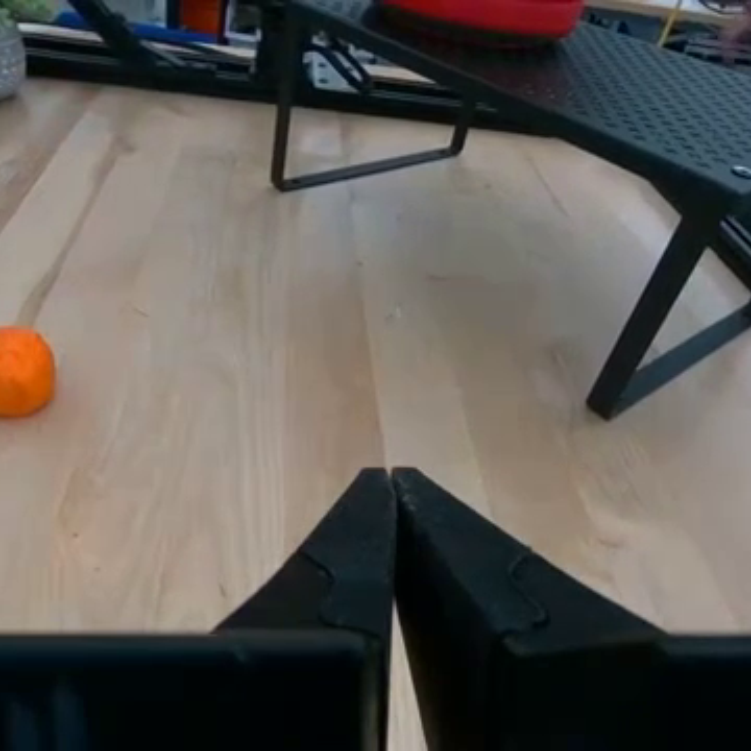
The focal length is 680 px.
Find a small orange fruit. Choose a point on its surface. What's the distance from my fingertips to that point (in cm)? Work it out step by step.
Where the fingertips would meet: at (384, 495), depth ≈ 10.9 cm
Small orange fruit: at (13, 372), depth ≈ 30.0 cm
Ahead = object depth − fingertip depth = 30.0 − 10.9 = 19.1 cm
Right of the fingertips ≈ -14.7 cm
Down from the fingertips ≈ -2.2 cm
Distance = √(ahead² + right² + down²) = √(19.1² + (-14.7)² + (-2.2)²) = 24.2 cm
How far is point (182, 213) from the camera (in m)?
0.48
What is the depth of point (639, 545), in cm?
30.1
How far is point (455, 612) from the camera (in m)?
0.07
